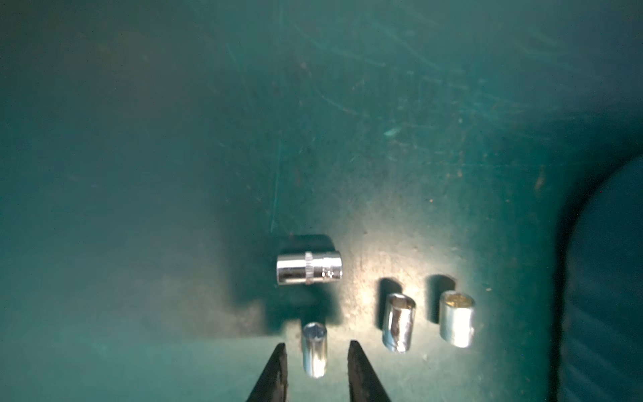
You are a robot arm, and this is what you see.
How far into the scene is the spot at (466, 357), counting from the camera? It's 11.6 centimetres away.
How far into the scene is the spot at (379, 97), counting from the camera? It's 8.1 centimetres away.
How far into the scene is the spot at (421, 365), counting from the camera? It's 11.4 centimetres away.
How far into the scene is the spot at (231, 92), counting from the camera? It's 7.6 centimetres away.
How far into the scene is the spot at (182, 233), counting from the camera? It's 8.6 centimetres away.
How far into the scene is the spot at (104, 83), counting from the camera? It's 7.2 centimetres away.
